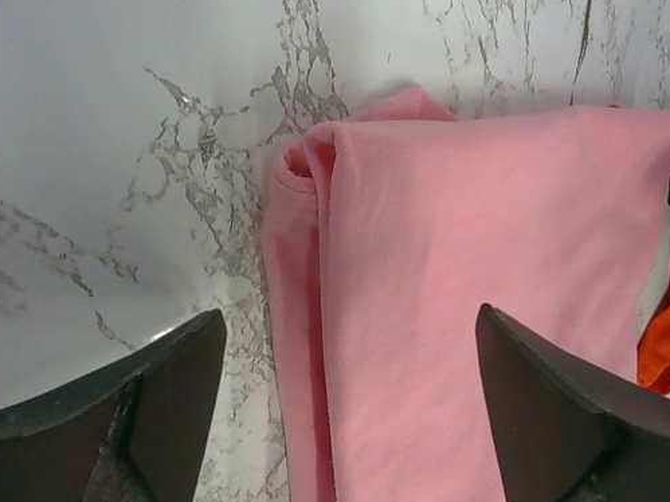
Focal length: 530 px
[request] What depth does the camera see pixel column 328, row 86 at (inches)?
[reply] 6.6 inches
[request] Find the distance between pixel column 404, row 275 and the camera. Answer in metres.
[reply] 0.169 metres
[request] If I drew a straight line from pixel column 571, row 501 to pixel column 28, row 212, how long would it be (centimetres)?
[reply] 12.9 centimetres
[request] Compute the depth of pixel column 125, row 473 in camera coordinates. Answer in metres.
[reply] 0.085 metres
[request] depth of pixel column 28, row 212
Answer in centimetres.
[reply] 12.7 centimetres
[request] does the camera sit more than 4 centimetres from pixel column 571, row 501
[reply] Yes
